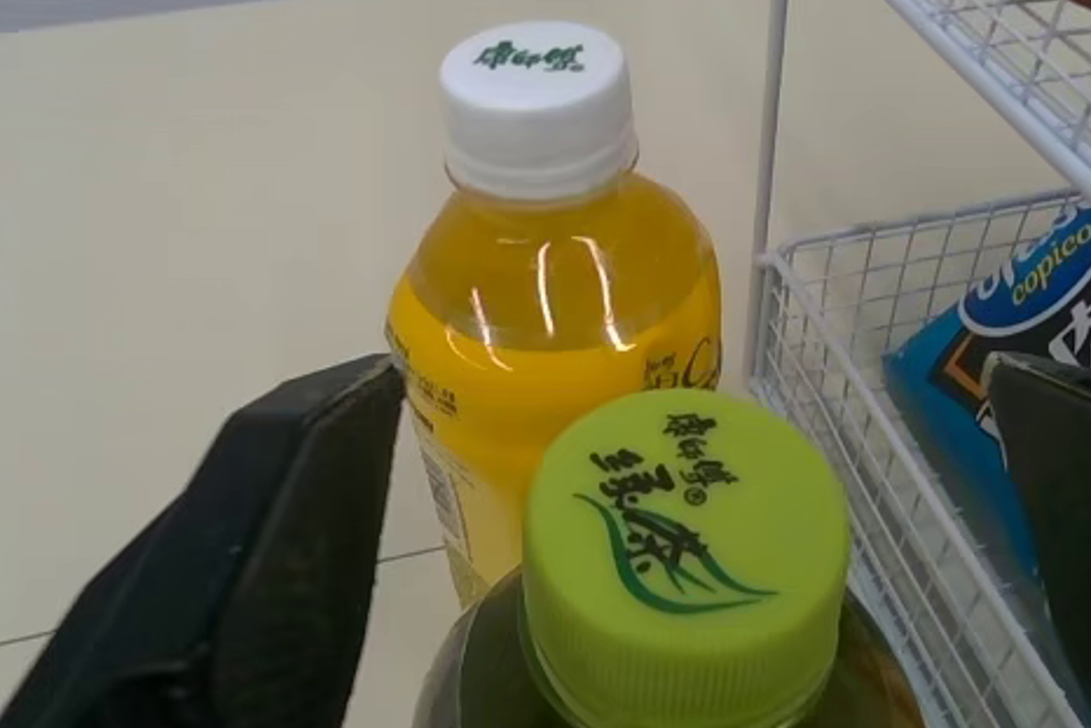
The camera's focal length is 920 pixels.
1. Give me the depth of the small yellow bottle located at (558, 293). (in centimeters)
14.6 cm
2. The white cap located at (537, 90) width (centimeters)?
2.8 cm
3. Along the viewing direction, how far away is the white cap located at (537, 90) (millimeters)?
133 mm
